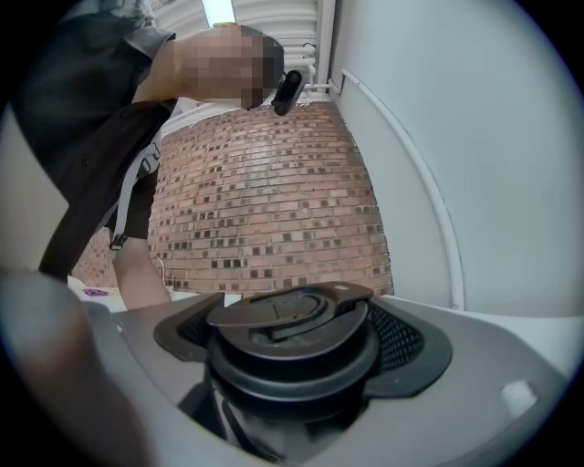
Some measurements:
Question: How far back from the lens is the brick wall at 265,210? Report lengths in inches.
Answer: 30.2 inches.

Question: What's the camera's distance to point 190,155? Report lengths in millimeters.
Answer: 915 millimeters.

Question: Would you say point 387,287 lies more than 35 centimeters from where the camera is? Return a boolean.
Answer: True

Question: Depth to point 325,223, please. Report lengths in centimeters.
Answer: 74.0 centimeters.

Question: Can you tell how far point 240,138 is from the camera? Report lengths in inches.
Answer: 36.5 inches.

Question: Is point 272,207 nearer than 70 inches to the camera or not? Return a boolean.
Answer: True

